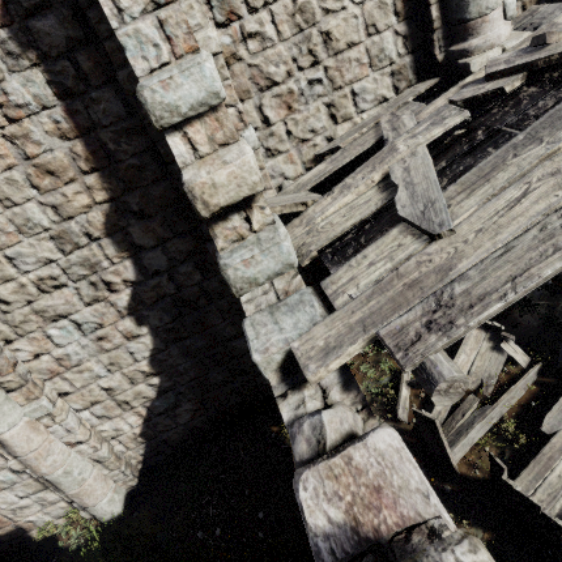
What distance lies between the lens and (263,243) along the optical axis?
4621 millimetres

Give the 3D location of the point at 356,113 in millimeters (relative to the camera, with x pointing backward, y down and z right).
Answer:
(-6380, -2642, 1184)

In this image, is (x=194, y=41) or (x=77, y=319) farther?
(x=77, y=319)

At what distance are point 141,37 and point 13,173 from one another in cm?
283

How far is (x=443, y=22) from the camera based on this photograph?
5.73 metres

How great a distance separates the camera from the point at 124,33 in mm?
4149

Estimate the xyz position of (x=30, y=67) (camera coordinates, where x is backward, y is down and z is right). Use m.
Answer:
(-5.11, -2.66, -3.10)

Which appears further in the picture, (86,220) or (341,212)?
(86,220)

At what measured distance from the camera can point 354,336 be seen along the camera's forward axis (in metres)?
3.61

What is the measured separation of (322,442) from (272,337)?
1.15m

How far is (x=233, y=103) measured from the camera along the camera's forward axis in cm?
562

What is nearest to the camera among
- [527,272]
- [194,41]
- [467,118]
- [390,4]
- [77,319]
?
[527,272]

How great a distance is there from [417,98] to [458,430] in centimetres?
517

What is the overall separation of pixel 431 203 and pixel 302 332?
1801 mm

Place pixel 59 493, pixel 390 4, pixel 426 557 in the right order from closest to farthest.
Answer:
pixel 426 557 → pixel 390 4 → pixel 59 493

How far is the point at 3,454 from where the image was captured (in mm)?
7671

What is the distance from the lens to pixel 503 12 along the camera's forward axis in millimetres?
5826

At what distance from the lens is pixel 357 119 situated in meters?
6.44

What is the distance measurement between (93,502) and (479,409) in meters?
7.27

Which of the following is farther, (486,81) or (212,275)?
(212,275)

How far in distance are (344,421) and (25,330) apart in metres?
5.79

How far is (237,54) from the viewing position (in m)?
5.58

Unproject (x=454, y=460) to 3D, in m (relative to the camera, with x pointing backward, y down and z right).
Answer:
(-6.38, 2.67, 2.60)
